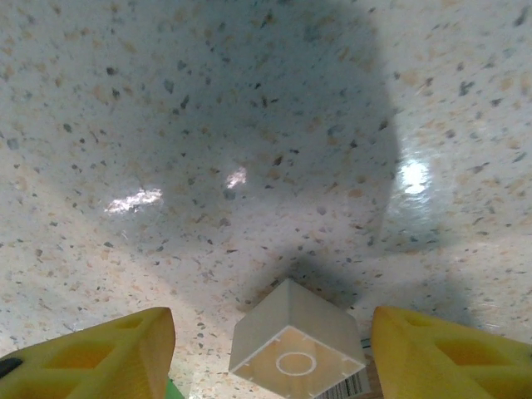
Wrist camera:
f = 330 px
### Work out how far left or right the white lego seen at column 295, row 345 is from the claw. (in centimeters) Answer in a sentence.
The side offset from the fingertips to the white lego seen at column 295, row 345 works out to 0.7 cm right.

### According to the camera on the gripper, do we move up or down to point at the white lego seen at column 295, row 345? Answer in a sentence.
To face the white lego seen at column 295, row 345 head-on, the arm should shift in its camera frame down.

